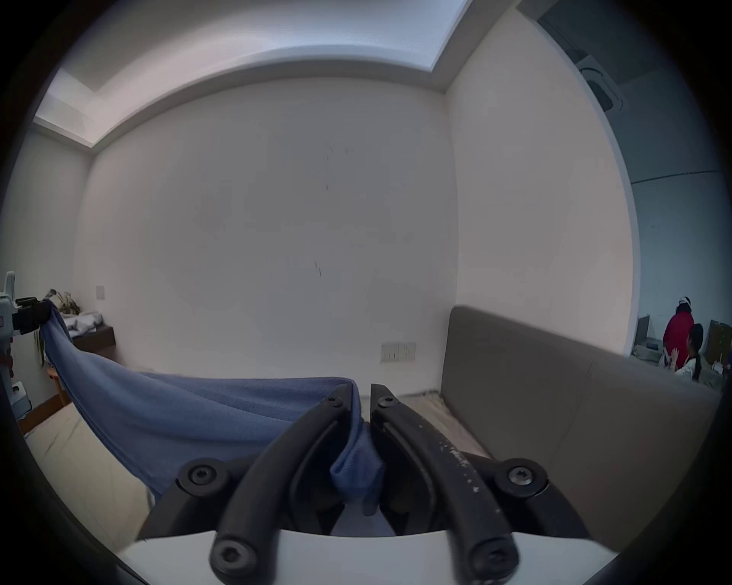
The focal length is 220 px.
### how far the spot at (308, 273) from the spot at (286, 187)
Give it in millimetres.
421mm.

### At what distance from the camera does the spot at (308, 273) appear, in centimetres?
92.9cm.

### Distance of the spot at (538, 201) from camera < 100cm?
Yes.

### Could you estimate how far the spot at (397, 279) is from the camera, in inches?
38.5in.

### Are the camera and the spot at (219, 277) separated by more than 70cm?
Yes.

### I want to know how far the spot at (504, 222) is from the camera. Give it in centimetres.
63.9cm.

